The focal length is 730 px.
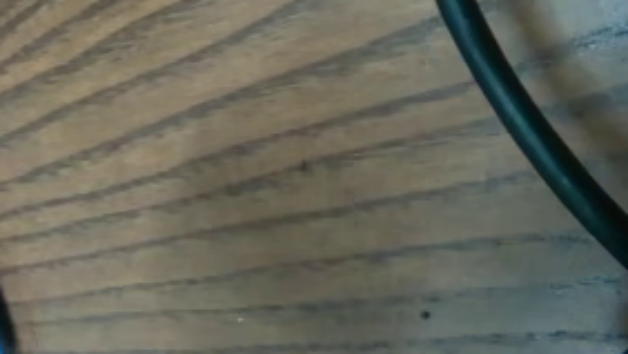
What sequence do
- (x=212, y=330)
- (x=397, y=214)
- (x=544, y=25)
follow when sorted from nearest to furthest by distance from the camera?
1. (x=544, y=25)
2. (x=397, y=214)
3. (x=212, y=330)

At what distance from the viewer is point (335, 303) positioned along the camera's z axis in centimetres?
14.0

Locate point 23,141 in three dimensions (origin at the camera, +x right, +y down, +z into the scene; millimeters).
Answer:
(-69, -8, 169)

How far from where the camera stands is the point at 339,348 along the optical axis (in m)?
0.14

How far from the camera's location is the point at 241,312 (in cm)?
15.2

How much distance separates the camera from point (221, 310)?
6.09 inches

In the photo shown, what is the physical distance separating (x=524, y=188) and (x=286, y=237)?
4.7cm

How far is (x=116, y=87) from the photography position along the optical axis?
14.9 cm

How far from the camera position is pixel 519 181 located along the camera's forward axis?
0.12 metres

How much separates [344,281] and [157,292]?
0.05 m

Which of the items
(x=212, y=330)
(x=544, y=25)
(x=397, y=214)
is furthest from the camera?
(x=212, y=330)

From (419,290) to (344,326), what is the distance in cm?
1.8

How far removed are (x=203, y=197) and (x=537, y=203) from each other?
0.214 ft

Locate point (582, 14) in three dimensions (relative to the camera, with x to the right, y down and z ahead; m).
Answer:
(0.038, -0.023, 0.102)

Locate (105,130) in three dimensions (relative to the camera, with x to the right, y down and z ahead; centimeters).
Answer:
(-4.5, -1.0, 15.4)

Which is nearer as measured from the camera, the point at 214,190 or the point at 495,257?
the point at 495,257

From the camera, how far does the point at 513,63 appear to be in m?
0.11

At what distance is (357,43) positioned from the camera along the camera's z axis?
12.0 cm

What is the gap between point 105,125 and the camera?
0.15 metres

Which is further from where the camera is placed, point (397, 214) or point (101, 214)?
point (101, 214)

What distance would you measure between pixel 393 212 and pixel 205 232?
0.140 feet

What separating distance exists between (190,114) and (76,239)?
50 mm
